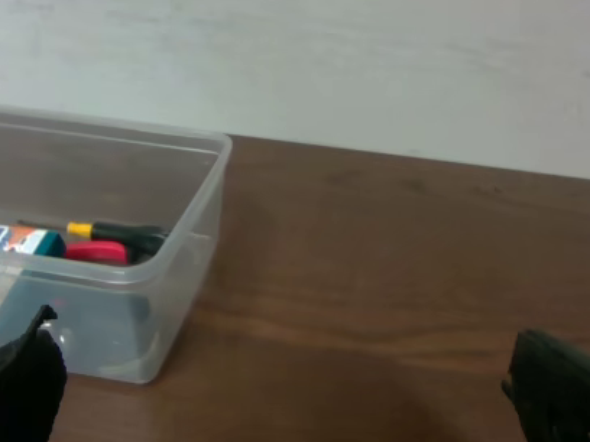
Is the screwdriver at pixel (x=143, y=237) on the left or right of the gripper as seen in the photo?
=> Left.
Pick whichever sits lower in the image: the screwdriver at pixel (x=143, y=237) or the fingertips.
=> The fingertips.
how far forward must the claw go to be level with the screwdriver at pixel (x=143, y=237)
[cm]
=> ~25.5 cm.
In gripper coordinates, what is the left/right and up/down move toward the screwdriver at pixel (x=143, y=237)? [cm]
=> Left 11.2 cm; down 11.2 cm.
